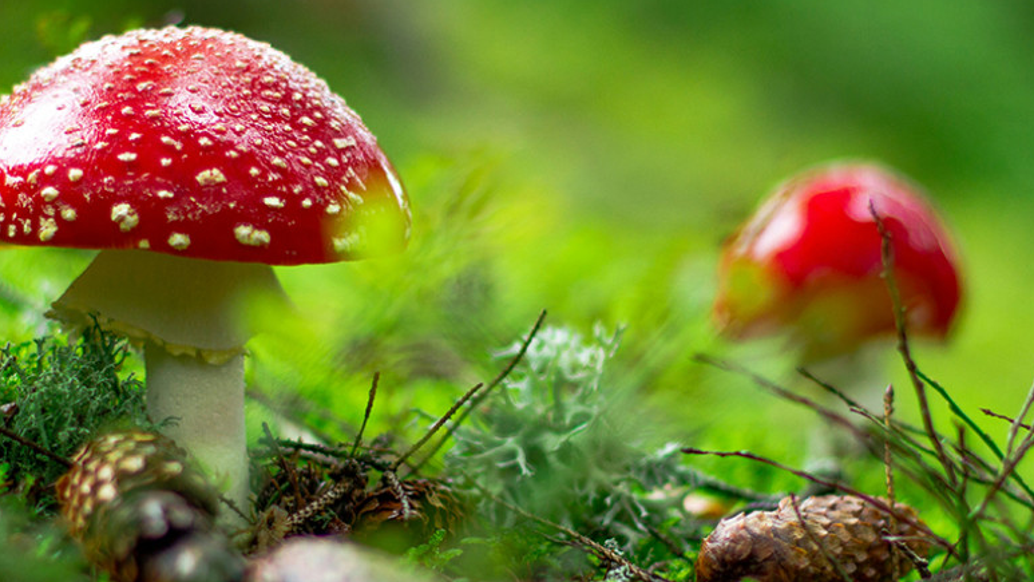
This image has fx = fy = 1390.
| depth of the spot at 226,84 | 10.6 inches |
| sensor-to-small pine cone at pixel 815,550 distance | 10.7 inches |
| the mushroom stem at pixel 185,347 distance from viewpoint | 11.3 inches |
